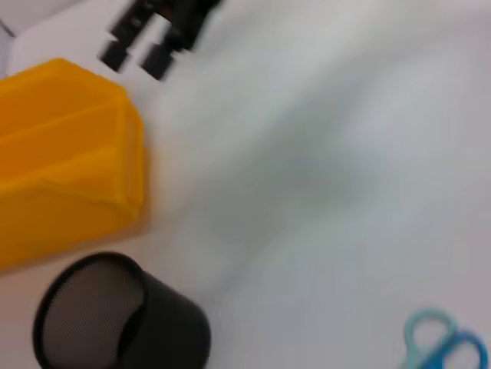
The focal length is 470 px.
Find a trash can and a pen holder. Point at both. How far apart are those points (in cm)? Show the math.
Trash can: pixel (70, 154), depth ≈ 53.3 cm
Pen holder: pixel (116, 324), depth ≈ 36.7 cm
Gap in the image plane ≈ 17.3 cm
Depth gap = 53.3 - 36.7 = 16.6 cm
Total distance = sqrt(gap in the image plane^2 + depth gap^2) = sqrt(17.3^2 + 16.6^2) = 24.0 cm
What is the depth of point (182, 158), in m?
0.513
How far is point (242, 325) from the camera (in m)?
0.382
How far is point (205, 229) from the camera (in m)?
0.448
